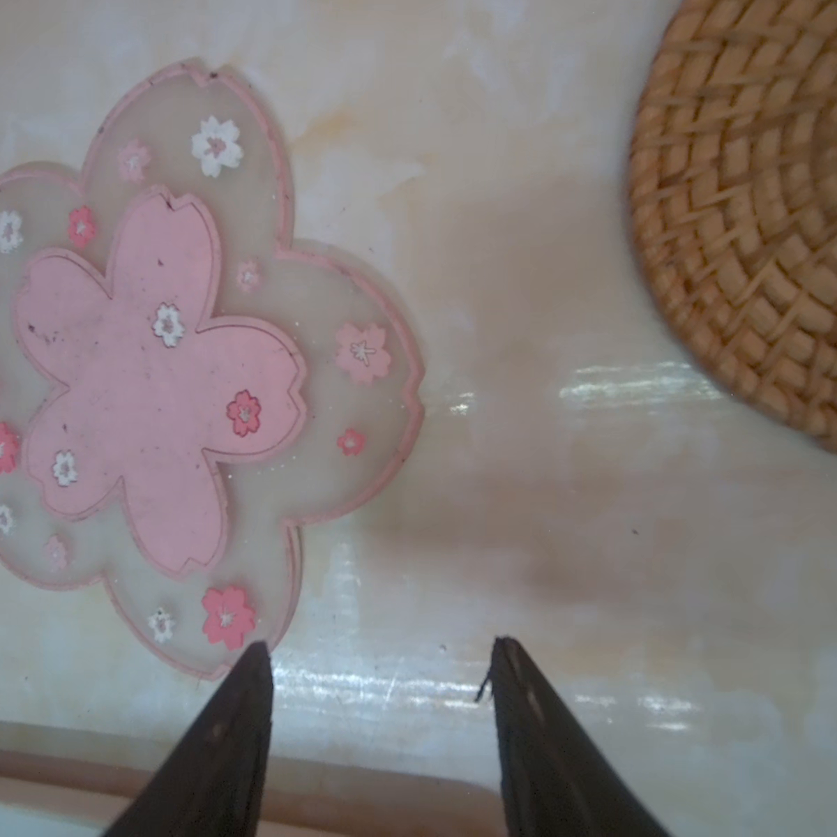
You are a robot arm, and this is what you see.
Operator: The flower coaster at pixel 199,367 is fixed in place; which horizontal direction should the tan rattan coaster at pixel 836,164 be shifted to reach it?
Robot: left
Operator: On screen, must the tan rattan coaster at pixel 836,164 move down or up to reach the flower coaster at pixel 199,367?
Robot: down
Operator: Tell me whether the flower coaster at pixel 199,367 has to head closer to the camera or farther from the camera to reach the tan rattan coaster at pixel 836,164.
Robot: closer
